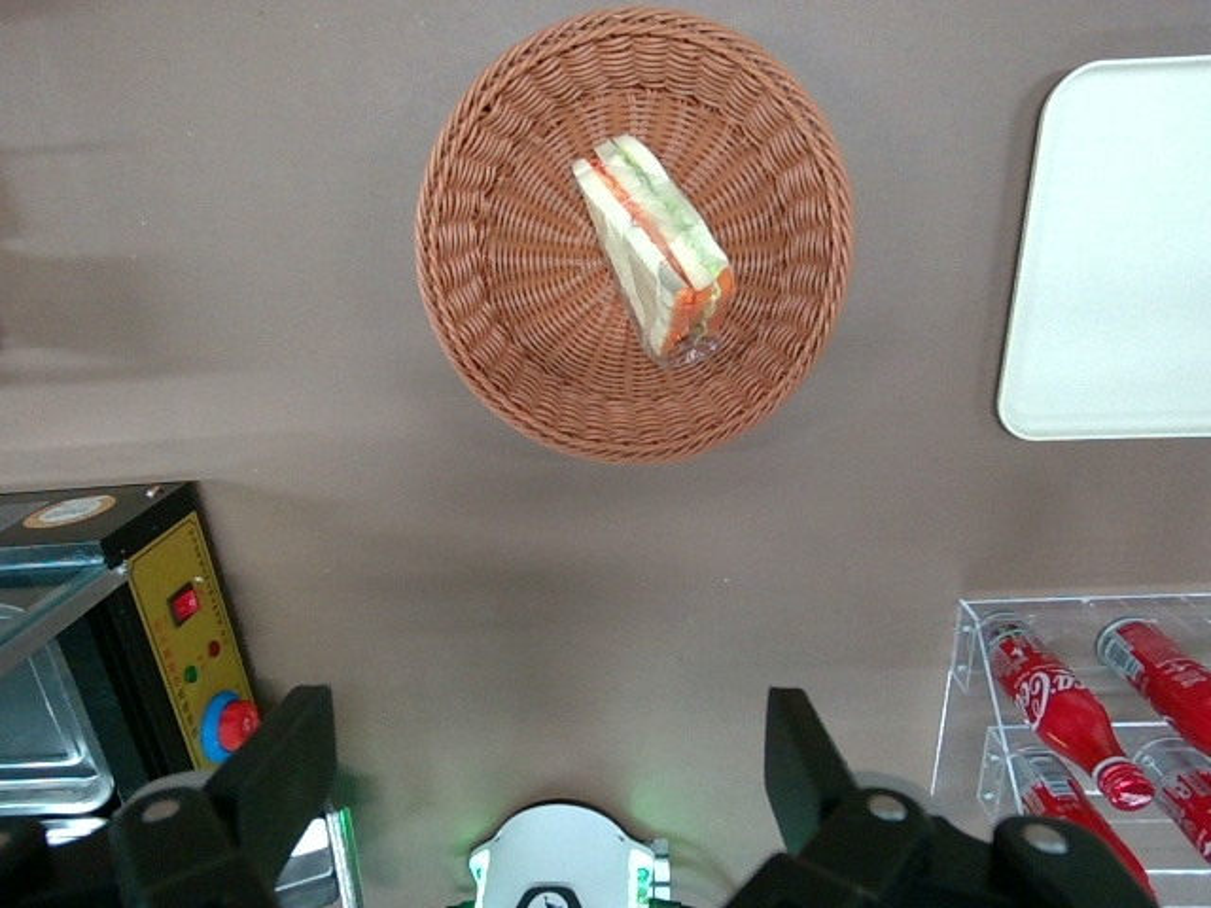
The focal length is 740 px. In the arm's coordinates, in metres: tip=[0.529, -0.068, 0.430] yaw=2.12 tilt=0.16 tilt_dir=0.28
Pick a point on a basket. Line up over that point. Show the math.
Basket: at (523, 301)
Going straight down, the gripper lands at: (615, 358)
Error right in the picture ≈ -0.068 m
Error up in the picture ≈ 0.042 m
Picture right, in the arm's axes = (cos(yaw), sin(yaw)) = (cos(2.12), sin(2.12)) = (-0.522, 0.853)
Picture up, in the arm's axes = (-sin(yaw), cos(yaw)) = (-0.853, -0.522)
Move = error right × picture right + error up × picture up = -0.068 × (-0.522, 0.853) + 0.042 × (-0.853, -0.522) = (0.000, -0.080) m
Goal = tip + move = (0.529, -0.068) + (0.000, -0.080) = (0.529, -0.148) m
Length of the move = √(0.000² + (-0.080)²) = 0.080 m
Already lined up (within 0.02 m)? 0.080 ≥ 0.02, so no
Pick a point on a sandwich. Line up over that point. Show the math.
Sandwich: at (666, 256)
Going straight down, the gripper lands at: (615, 358)
Error right in the picture ≈ 0.034 m
Error up in the picture ≈ 0.079 m
Picture right, in the arm's axes = (cos(yaw), sin(yaw)) = (cos(2.12), sin(2.12)) = (-0.522, 0.853)
Picture up, in the arm's axes = (-sin(yaw), cos(yaw)) = (-0.853, -0.522)
Move = error right × picture right + error up × picture up = 0.034 × (-0.522, 0.853) + 0.079 × (-0.853, -0.522) = (-0.085, -0.012) m
Goal = tip + move = (0.529, -0.068) + (-0.085, -0.012) = (0.444, -0.080) m
Length of the move = √((-0.085)² + (-0.012)²) = 0.086 m
Already lined up (within 0.02 m)? 0.086 ≥ 0.02, so no
